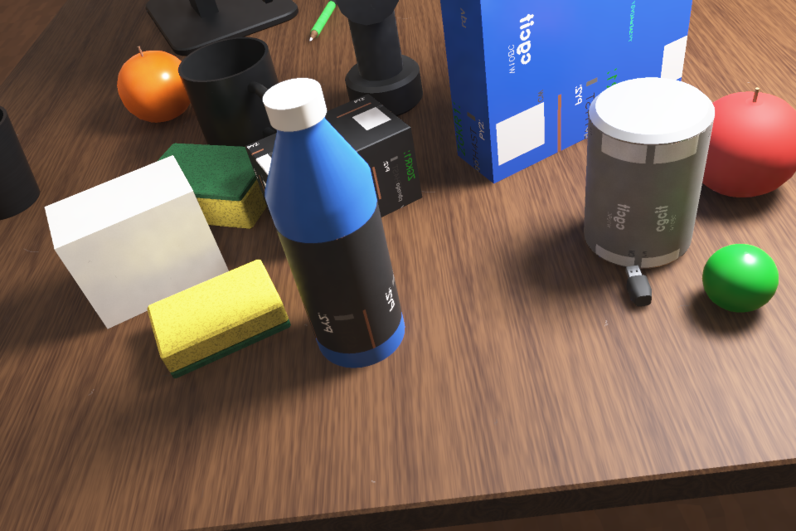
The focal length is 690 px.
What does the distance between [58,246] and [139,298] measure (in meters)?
0.073

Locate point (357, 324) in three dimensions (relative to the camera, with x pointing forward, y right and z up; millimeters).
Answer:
(423, -25, -37)

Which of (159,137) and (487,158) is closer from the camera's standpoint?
(487,158)

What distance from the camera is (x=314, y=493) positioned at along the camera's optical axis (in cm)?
39.0

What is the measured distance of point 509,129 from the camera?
1.787 ft

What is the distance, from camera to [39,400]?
0.474 metres

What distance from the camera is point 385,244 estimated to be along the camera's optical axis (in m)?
0.416

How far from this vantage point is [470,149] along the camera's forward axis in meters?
0.580

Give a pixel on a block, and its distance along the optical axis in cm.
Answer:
(135, 241), 48.5 cm

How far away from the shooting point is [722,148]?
1.557 ft

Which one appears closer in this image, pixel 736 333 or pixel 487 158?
pixel 736 333

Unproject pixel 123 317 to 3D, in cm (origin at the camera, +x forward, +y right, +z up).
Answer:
(51.6, -20.7, -3.9)

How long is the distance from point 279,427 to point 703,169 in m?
0.312

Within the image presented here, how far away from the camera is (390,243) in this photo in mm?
536

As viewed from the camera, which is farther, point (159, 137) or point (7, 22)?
point (7, 22)

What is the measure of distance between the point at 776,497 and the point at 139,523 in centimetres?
122.6

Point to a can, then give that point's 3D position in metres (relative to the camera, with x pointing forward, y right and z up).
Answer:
(645, 170), at (0.416, 0.150, 0.058)

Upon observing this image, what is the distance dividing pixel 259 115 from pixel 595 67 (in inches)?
11.80

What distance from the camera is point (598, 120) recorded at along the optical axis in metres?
0.424
